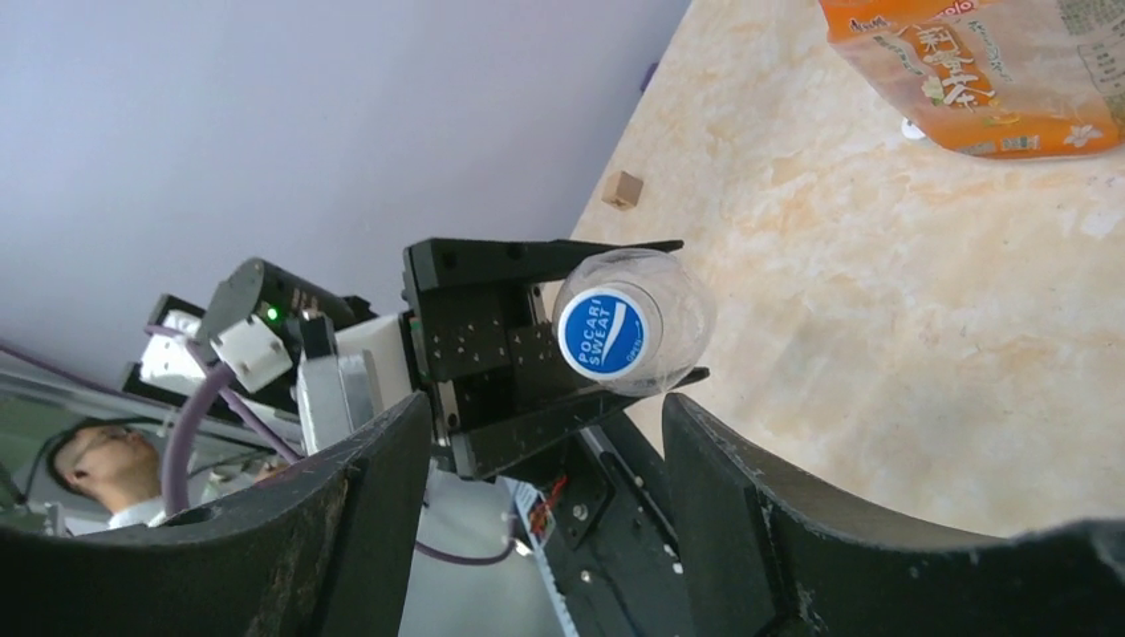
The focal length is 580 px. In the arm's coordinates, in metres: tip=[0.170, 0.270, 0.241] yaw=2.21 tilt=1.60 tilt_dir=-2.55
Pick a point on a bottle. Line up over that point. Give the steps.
Bottle: pixel (634, 304)
Going straight down, the gripper lands at: (994, 578)
Gap right in the image ≈ 0.014 m, ignoring height (the point only appears left of the landing spot because of the viewpoint)
Gap up in the image ≈ 0.036 m
Image right, in the arm's axes = (cos(yaw), sin(yaw)) = (cos(2.21), sin(2.21)) = (-0.597, 0.803)
Image up, in the arm's axes = (-sin(yaw), cos(yaw)) = (-0.803, -0.597)
Move = gap right × image right + gap up × image up = 0.014 × (-0.597, 0.803) + 0.036 × (-0.803, -0.597) = (-0.037, -0.010) m
New position = tip + move = (0.170, 0.270) + (-0.037, -0.010) = (0.133, 0.260) m
Length of the move = √((-0.037)² + (-0.010)²) = 0.038 m
Lined up to begin with (within 0.02 m)? 0.038 ≥ 0.02, so no
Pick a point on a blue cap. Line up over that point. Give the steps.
Blue cap: pixel (602, 325)
Going straight down, the gripper lands at: (994, 578)
Gap right in the image ≈ 0.004 m
Gap up in the image ≈ 0.033 m
Image right, in the arm's axes = (cos(yaw), sin(yaw)) = (cos(2.21), sin(2.21)) = (-0.597, 0.803)
Image up, in the arm's axes = (-sin(yaw), cos(yaw)) = (-0.803, -0.597)
Move = gap right × image right + gap up × image up = 0.004 × (-0.597, 0.803) + 0.033 × (-0.803, -0.597) = (-0.029, -0.016) m
New position = tip + move = (0.170, 0.270) + (-0.029, -0.016) = (0.141, 0.254) m
Length of the move = √((-0.029)² + (-0.016)²) = 0.033 m
Lined up to begin with (within 0.02 m)? 0.033 ≥ 0.02, so no
